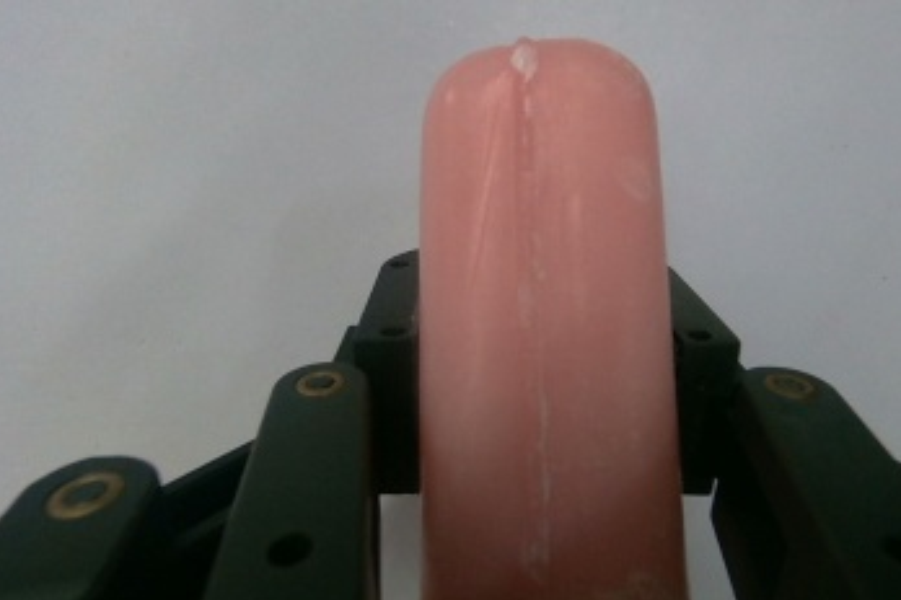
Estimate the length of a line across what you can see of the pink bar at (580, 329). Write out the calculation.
True size ≈ 3.3 cm
Edges: (420, 331), (668, 328)
Apparent size = √((668 - 420)² + (331 - 328)²) = 248 px
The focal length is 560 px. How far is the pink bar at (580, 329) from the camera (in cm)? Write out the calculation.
Distance = focal length × true size / apparent size = 560 × 3.3 / 248 = 7.5 cm
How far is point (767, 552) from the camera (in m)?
0.066
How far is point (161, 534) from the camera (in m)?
0.061
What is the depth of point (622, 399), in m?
0.069
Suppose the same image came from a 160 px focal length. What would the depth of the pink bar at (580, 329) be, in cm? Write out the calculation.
Distance = focal length × true size / apparent size = 160 × 3.3 / 248 = 2.1 cm
